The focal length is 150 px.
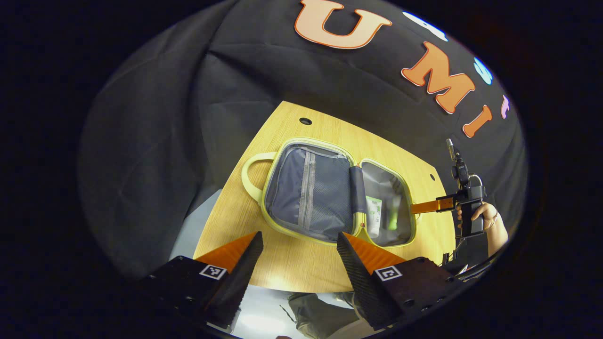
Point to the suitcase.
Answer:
(330, 193)

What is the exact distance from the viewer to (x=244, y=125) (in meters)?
0.775

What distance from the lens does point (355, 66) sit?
0.442 metres

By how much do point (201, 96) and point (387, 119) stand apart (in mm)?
949

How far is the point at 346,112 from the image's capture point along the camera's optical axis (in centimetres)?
69.1

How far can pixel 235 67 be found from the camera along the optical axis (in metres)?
0.480

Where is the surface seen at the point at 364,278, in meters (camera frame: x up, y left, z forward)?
(-0.082, -0.043, 0.071)

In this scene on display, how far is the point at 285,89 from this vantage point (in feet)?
2.040

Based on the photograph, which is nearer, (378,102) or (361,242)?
(361,242)

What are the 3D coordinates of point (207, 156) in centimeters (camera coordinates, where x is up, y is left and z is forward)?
(12.0, 62.4, 87.4)

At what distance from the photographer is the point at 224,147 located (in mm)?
844

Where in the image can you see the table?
[301,263]

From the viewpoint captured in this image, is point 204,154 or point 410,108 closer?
point 410,108

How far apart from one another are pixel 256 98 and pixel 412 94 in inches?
30.39

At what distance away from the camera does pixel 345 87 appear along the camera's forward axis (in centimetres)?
56.3

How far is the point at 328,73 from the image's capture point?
0.509 metres

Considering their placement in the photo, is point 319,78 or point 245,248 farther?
point 319,78

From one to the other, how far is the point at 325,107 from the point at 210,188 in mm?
1093

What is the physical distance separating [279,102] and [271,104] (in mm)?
44
